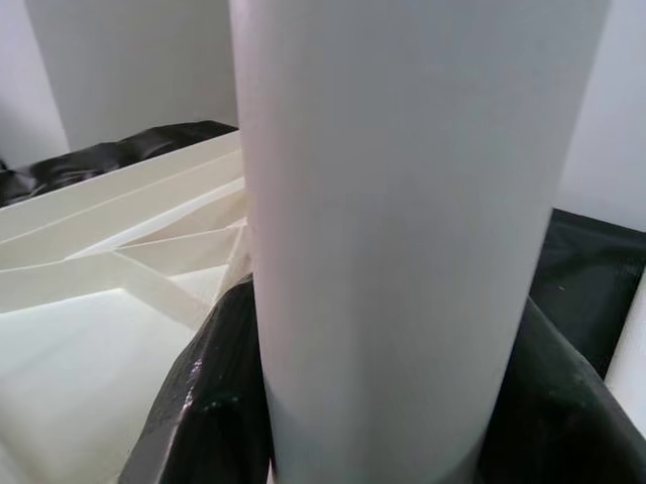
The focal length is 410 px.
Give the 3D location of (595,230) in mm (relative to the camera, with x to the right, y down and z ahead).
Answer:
(243, -5, 364)

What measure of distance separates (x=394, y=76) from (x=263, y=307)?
1.37 inches

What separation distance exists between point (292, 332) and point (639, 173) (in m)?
0.385

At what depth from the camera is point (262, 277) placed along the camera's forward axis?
57 mm

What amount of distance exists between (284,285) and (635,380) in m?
0.286

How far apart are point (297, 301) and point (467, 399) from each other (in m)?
0.027

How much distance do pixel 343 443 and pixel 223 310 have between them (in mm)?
28

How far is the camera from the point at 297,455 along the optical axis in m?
0.061

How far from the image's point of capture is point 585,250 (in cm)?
36.9

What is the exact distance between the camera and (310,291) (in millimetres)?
53

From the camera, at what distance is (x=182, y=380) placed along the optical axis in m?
0.059

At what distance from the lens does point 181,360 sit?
0.208ft

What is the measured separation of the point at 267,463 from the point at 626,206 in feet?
1.267

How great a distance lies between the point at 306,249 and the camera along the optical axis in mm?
52

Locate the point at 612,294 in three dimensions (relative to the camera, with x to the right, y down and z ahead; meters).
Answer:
(0.243, 0.050, 0.341)

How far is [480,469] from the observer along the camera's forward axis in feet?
0.209

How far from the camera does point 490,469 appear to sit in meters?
0.062

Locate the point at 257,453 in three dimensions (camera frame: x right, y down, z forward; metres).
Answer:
(-0.010, 0.032, 0.061)
